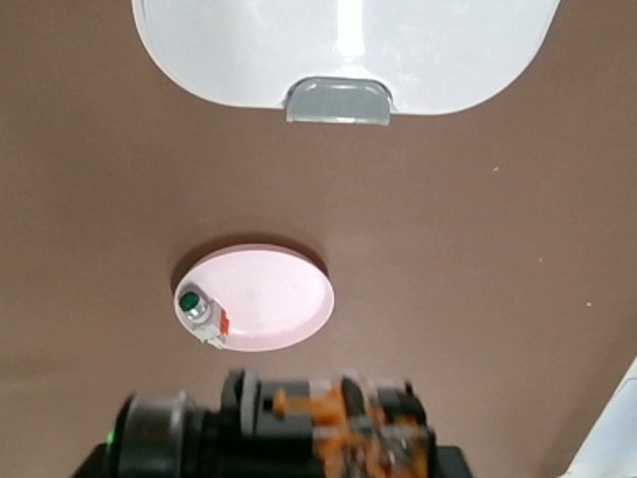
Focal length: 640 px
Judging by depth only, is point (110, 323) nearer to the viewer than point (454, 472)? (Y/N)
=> N
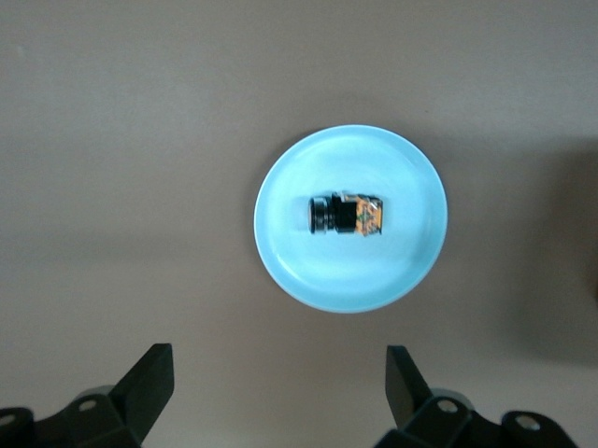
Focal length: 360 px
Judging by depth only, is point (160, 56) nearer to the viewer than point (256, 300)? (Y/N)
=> Y
